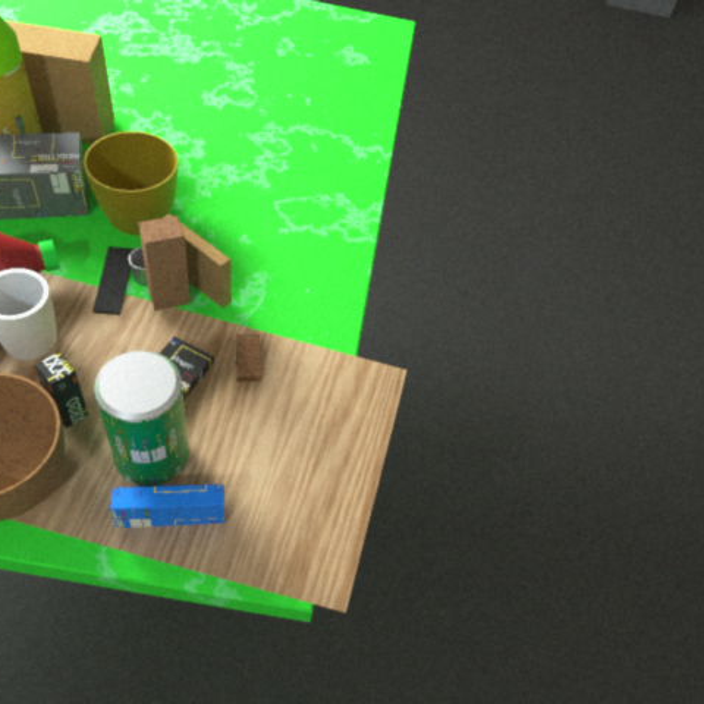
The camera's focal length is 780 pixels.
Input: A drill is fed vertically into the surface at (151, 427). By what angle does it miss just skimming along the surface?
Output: 0 degrees
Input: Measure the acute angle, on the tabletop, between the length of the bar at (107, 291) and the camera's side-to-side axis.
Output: 90 degrees
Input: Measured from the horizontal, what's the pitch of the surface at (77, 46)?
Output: 0 degrees
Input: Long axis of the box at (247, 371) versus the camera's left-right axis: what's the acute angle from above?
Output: 84 degrees
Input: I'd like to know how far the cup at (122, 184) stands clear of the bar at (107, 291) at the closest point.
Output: 2.2 cm
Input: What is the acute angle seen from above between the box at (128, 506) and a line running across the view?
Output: 5 degrees
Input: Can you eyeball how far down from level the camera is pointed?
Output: 54 degrees
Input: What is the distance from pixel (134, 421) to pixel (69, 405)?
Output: 12.9 cm
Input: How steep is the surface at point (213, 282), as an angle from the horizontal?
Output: 90 degrees
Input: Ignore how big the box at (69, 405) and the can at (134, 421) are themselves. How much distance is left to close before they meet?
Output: 4.1 cm
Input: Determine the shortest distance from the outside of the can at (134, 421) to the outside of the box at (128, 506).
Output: 1.7 cm
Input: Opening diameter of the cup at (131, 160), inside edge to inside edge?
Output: 9.1 cm
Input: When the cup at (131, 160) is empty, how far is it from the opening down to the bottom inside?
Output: 7.5 cm
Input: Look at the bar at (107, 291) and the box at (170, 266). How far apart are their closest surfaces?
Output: 2.3 cm
